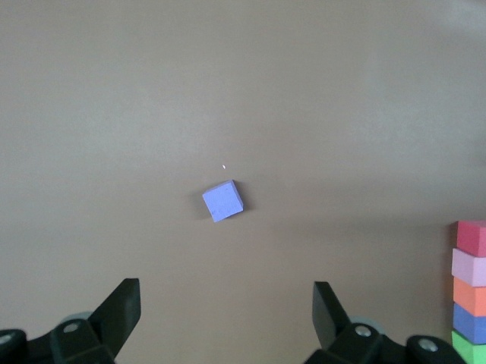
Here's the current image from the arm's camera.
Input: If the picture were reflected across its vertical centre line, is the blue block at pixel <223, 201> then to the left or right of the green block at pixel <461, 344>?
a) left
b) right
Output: b
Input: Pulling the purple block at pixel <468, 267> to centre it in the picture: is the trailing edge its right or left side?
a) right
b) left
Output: a
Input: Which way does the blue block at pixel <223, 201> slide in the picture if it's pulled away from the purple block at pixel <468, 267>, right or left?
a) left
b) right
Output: a
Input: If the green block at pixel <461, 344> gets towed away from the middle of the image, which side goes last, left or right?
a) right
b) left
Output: b
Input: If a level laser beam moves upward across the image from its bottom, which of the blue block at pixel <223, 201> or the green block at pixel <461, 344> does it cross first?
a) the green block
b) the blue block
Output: a
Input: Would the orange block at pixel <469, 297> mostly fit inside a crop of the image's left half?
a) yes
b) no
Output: b
